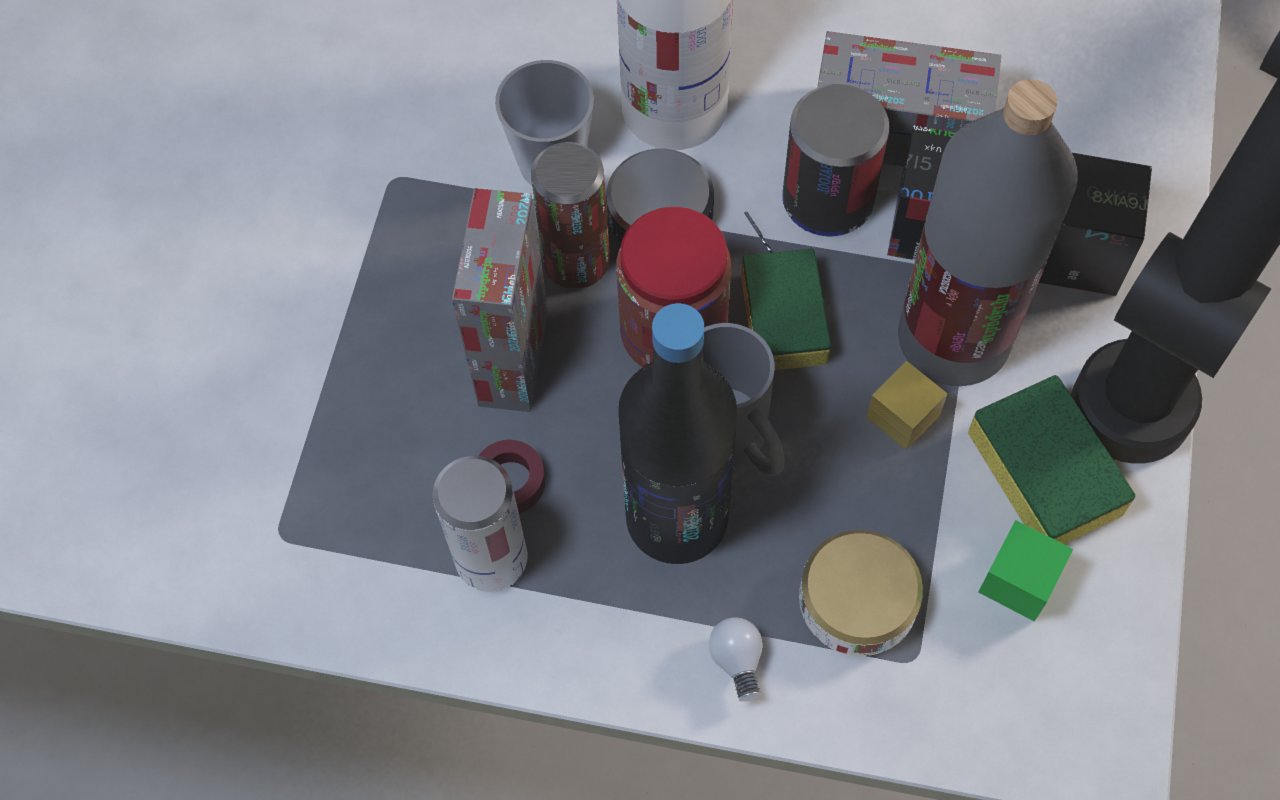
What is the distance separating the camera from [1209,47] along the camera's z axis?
4.643 feet

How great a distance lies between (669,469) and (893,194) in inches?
15.92

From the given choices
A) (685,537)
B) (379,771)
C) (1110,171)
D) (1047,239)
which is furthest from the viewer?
(379,771)

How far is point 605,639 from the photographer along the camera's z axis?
47.47 inches

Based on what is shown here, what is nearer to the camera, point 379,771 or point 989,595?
point 989,595

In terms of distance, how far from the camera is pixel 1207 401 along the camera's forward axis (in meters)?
2.227

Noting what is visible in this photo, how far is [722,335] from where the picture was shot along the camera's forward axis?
1.205 metres

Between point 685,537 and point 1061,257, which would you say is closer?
point 685,537

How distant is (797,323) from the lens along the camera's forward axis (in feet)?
4.180

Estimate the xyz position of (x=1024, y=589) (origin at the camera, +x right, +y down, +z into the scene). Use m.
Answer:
(0.267, 0.132, 1.169)

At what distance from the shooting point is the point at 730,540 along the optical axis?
1.235 meters

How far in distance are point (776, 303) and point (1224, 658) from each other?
3.551 feet

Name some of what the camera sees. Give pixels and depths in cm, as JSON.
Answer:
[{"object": "block", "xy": [906, 405], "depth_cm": 123.6}, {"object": "can", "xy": [481, 522], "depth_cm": 110.2}]

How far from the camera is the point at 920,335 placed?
1247 millimetres

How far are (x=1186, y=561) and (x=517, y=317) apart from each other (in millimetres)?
1272

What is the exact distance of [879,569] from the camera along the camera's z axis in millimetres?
1187

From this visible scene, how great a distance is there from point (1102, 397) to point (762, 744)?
358 millimetres

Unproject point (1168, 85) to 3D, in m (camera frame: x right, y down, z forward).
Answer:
(0.439, -0.261, 1.400)
